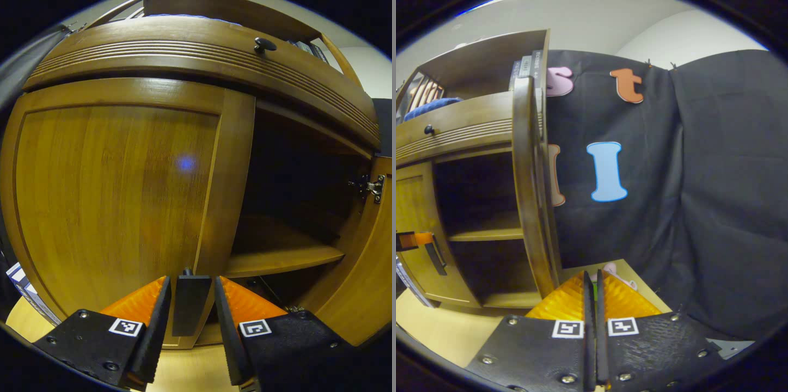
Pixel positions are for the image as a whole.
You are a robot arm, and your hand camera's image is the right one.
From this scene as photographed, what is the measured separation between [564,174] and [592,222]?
273 mm

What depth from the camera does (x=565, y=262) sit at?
778 millimetres

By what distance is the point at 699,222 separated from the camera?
724 mm

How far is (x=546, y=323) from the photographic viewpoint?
0.206ft

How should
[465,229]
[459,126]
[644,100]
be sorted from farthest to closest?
[644,100] → [465,229] → [459,126]

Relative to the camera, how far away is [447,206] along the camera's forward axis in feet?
1.69

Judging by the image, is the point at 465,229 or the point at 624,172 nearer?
the point at 465,229

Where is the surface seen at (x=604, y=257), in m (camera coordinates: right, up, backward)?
(0.063, -0.346, -0.817)

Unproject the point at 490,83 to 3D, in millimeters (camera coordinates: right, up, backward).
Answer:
(-464, 598, -540)

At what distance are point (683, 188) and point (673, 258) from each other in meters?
0.48

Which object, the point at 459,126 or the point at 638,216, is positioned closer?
the point at 459,126

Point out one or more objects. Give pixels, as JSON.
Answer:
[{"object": "pale wooden floor", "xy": [455, 326]}]

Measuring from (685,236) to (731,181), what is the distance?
43.2 centimetres

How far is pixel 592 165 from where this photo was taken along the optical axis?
73.7 cm

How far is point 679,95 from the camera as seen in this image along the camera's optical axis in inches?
28.19

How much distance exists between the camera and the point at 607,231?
794 millimetres

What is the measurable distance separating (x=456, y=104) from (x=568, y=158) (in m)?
0.51

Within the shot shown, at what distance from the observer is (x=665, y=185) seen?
82.2cm
